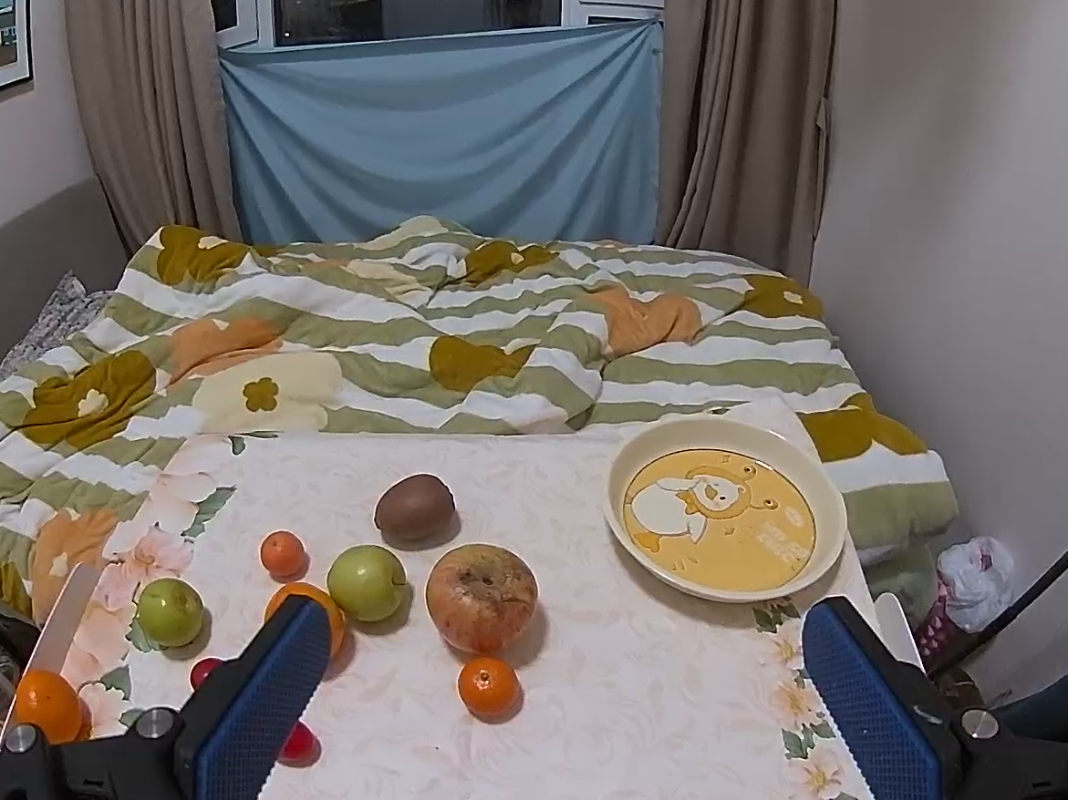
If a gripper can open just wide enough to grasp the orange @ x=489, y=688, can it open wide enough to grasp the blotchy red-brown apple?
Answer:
No.
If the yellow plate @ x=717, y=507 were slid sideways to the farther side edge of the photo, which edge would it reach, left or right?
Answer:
Left.
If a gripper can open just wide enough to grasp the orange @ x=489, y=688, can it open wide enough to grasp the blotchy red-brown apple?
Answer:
No.
